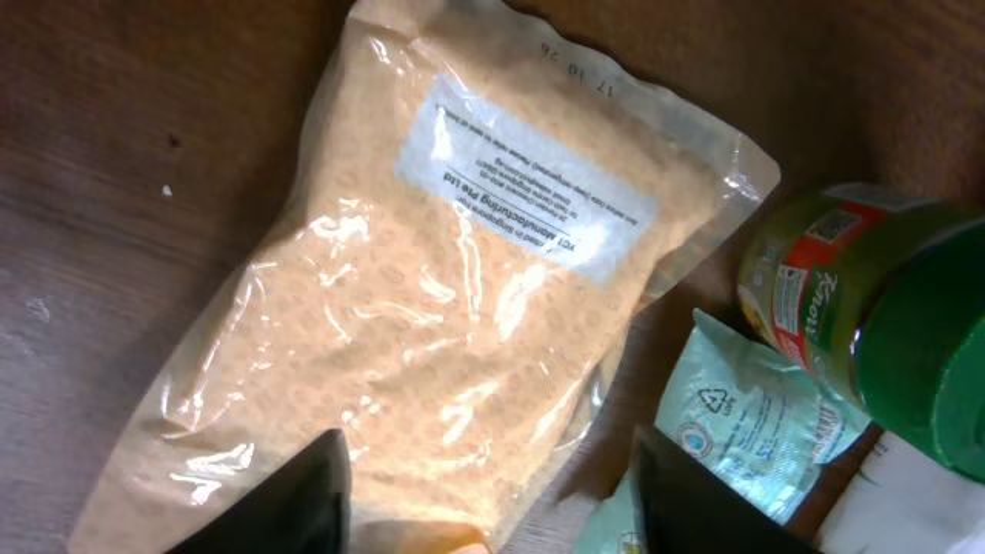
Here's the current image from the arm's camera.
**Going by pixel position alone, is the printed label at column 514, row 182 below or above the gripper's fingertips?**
above

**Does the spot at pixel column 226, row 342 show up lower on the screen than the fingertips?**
no

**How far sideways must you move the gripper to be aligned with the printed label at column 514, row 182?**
right 0.007 m

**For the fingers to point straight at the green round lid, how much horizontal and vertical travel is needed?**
right 0.101 m and up 0.005 m

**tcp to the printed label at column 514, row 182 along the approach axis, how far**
0.075 m

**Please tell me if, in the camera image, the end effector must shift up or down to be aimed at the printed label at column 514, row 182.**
up

